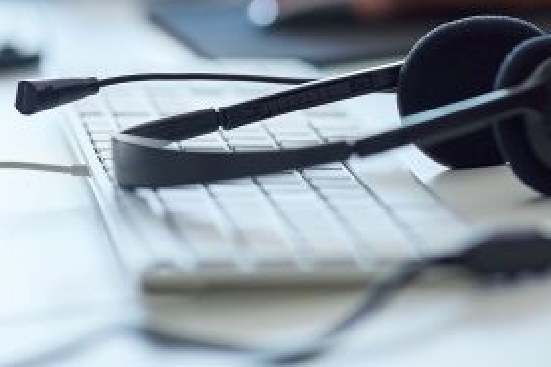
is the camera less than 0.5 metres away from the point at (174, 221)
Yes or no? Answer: No.
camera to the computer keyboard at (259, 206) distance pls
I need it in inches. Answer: 31.5 inches.
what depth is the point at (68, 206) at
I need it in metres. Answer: 0.842 metres.
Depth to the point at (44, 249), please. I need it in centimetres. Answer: 79.4 centimetres.
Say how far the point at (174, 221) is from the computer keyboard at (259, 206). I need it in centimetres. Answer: 3.1 centimetres.
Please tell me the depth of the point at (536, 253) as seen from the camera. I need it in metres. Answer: 0.754 metres.
